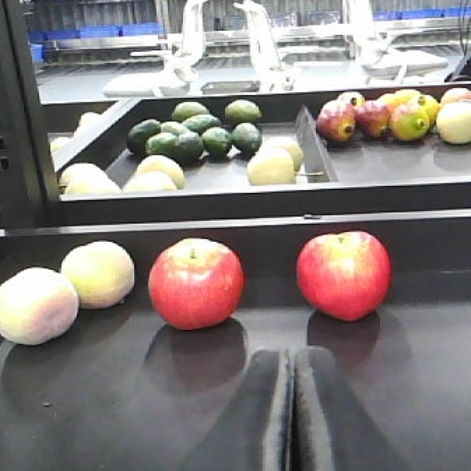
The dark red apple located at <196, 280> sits 68.8 cm from the camera.
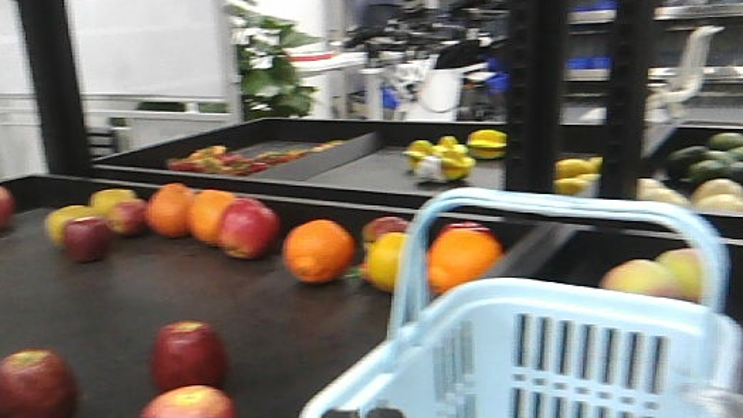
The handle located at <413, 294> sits 46.5 cm from the camera.
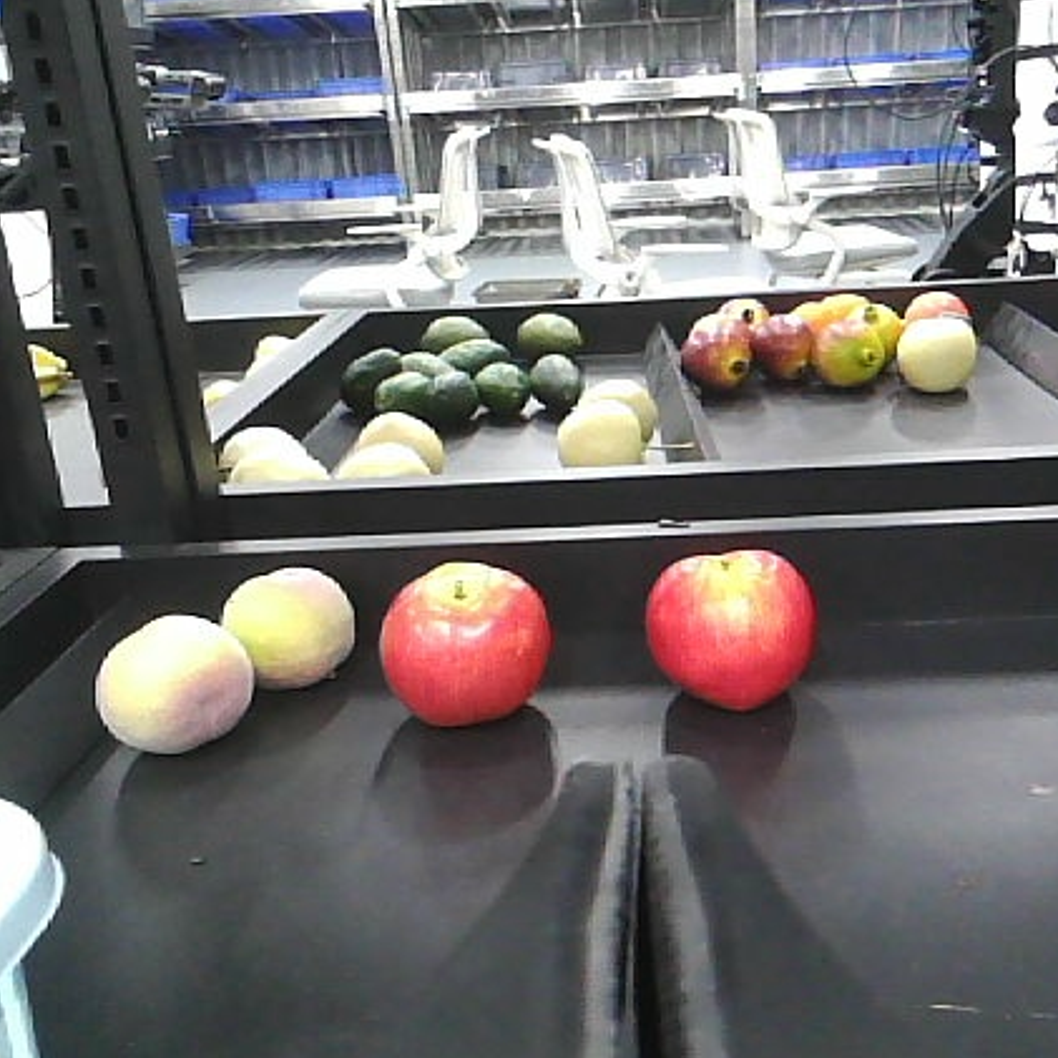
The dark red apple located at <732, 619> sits 69.2 cm from the camera.
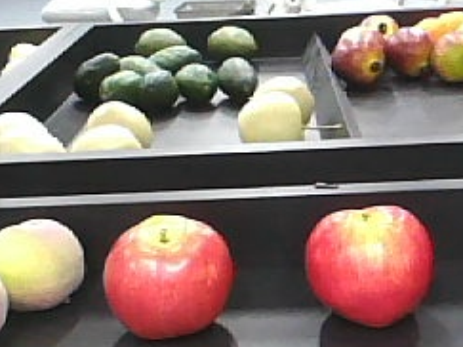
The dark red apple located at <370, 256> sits 69.2 cm from the camera.
